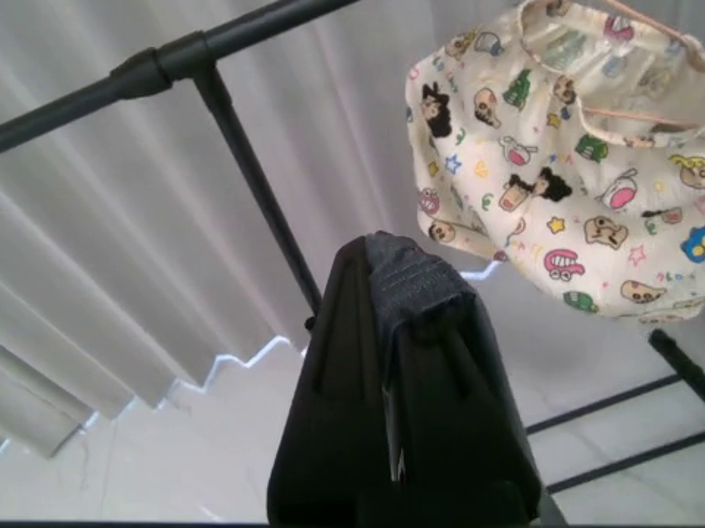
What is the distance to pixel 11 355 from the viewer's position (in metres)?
1.333

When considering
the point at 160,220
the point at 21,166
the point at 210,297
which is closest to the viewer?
the point at 21,166

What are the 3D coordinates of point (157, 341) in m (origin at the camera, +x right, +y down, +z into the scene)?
(-0.596, 0.238, 1.425)

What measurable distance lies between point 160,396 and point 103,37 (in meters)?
1.145

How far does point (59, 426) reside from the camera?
1560 mm

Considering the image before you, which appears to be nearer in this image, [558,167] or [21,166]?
[558,167]

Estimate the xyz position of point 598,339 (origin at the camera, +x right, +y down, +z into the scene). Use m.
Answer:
(0.668, 0.207, 1.310)

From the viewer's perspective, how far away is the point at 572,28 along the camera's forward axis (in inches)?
19.72

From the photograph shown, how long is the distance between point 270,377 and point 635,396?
1.021 m

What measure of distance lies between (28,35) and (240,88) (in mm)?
412

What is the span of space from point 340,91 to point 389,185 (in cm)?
31.2

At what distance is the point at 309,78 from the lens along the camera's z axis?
1088 millimetres

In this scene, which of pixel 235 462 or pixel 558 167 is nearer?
pixel 558 167

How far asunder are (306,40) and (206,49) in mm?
713

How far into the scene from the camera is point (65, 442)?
1.579 metres

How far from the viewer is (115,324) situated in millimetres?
1376

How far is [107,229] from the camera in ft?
3.886

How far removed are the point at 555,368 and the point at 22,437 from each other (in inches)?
65.41

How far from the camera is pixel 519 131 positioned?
1.930ft

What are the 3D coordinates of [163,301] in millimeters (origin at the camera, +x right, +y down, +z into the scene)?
(-562, 114, 1391)

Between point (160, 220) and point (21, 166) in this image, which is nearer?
point (21, 166)

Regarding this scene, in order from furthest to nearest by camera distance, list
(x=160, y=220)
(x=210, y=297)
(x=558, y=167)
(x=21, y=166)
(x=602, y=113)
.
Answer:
(x=210, y=297) → (x=160, y=220) → (x=21, y=166) → (x=558, y=167) → (x=602, y=113)

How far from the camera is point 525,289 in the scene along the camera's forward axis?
1.468 metres
